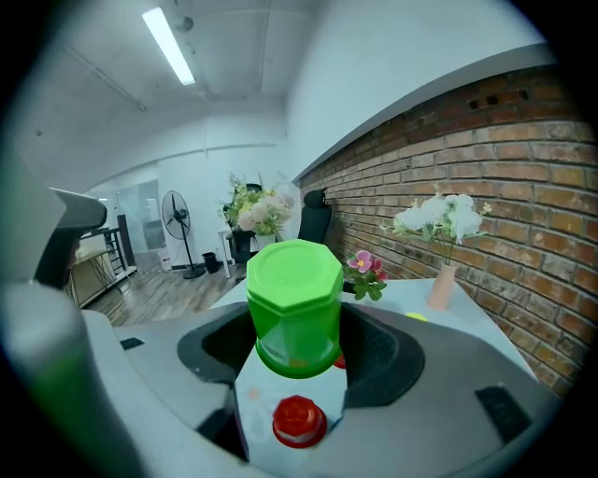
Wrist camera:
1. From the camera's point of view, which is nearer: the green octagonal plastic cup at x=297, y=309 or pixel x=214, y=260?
the green octagonal plastic cup at x=297, y=309
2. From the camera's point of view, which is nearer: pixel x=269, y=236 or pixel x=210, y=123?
pixel x=269, y=236
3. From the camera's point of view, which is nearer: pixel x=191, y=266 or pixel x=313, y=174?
pixel x=313, y=174
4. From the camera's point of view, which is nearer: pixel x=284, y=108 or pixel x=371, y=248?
pixel x=371, y=248
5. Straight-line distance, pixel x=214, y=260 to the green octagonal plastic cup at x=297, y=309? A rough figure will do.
9 feet
